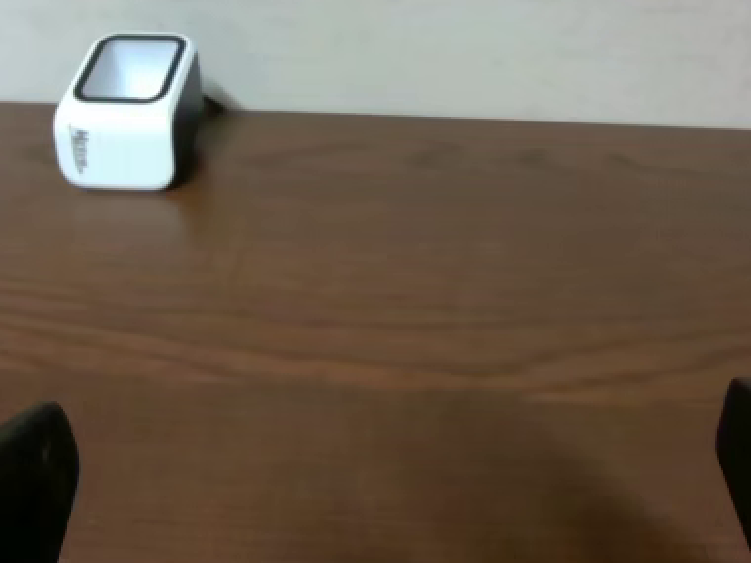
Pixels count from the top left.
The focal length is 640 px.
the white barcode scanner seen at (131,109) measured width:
4 inches.
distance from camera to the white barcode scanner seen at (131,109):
18 inches.
